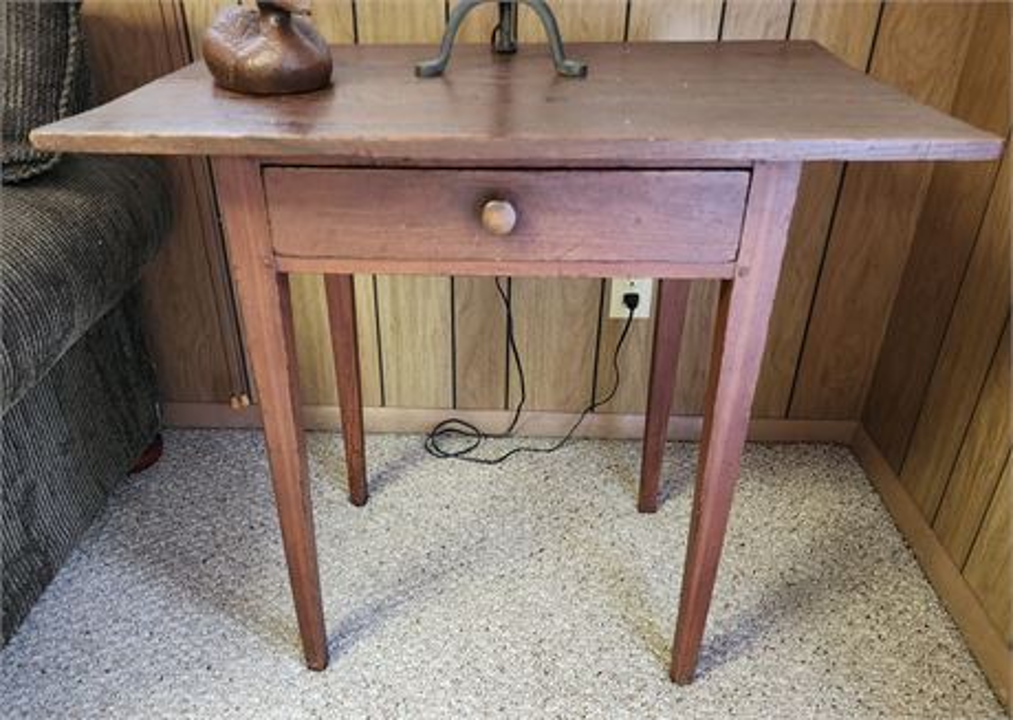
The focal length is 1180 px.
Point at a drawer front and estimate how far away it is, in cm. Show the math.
Location: (534, 208)
Edges: (269, 212), (741, 221)
Apparent size = sqrt((741 - 269)**2 + (221 - 212)**2) = 472 px
Actual size ~ 47.8 cm
Distance = focal length * actual size / apparent size = 1180 * 47.8 / 472 = 119.5 cm
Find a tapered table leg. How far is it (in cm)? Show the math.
Location: (732, 397)
Edges: (679, 679), (776, 164)
Apparent size = sqrt((776 - 679)**2 + (679 - 164)**2) = 524 px
Actual size ~ 57.0 cm
Distance = focal length * actual size / apparent size = 1180 * 57.0 / 524 = 128.4 cm
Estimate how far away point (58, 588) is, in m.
1.620
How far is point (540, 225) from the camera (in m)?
1.203
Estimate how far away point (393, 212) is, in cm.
120.3
